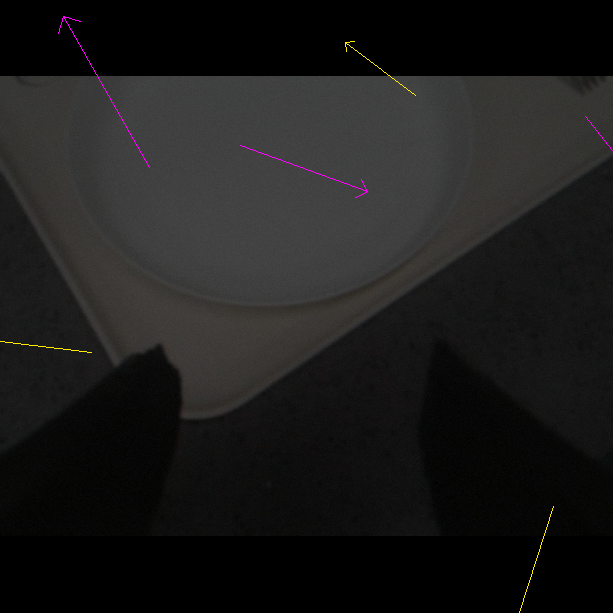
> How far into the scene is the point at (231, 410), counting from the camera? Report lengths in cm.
26.6cm
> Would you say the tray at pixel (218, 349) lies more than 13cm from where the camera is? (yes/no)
yes
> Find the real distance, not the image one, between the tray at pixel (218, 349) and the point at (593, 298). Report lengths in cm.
15.9cm
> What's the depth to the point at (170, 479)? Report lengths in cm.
25.9cm
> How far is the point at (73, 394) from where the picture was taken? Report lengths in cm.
27.3cm
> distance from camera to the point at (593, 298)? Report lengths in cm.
28.6cm
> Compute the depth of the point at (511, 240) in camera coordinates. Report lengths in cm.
29.7cm
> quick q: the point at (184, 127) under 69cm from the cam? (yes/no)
yes
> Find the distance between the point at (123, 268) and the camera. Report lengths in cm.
29.2cm
